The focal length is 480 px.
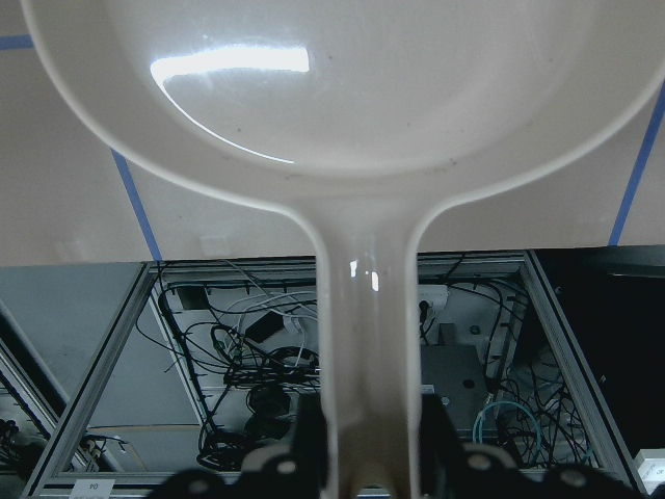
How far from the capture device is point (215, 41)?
7.67 inches

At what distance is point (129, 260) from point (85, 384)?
665 millimetres

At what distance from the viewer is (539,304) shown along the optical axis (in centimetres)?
127.7

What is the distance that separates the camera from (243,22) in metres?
0.193

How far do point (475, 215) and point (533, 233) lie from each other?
65 millimetres

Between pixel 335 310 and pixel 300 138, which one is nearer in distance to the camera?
pixel 335 310

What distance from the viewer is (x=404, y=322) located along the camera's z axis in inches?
5.67

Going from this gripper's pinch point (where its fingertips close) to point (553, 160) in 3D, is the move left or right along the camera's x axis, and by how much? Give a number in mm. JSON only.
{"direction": "right", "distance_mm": 56}

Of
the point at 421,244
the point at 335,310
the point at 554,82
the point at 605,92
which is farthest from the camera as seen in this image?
the point at 421,244

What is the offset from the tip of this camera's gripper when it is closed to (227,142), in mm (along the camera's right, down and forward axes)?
(-57, -103, 40)

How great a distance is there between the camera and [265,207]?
0.148 metres

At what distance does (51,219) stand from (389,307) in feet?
1.500

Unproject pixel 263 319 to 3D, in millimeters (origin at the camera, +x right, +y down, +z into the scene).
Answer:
(-212, 206, 1454)

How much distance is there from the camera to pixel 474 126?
7.84 inches

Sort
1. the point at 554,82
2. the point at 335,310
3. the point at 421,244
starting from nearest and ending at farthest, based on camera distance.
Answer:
the point at 335,310 < the point at 554,82 < the point at 421,244

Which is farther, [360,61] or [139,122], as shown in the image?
[360,61]

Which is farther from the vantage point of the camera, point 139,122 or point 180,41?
point 180,41

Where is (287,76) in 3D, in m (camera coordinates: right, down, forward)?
(-0.019, -0.072, 0.199)

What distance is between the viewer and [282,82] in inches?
7.86

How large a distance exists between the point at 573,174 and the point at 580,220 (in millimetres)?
56

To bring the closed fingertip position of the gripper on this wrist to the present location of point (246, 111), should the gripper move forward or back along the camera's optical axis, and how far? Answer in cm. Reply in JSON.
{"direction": "forward", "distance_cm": 4.1}

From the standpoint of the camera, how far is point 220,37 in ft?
0.638

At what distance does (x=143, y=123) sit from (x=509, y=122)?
0.466 ft

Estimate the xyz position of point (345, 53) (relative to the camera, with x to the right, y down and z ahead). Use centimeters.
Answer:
(0.5, -8.1, 19.7)

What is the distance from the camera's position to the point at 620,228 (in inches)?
18.83

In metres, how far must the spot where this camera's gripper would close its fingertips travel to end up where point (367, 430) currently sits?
0.021

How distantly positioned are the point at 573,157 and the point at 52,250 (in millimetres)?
519
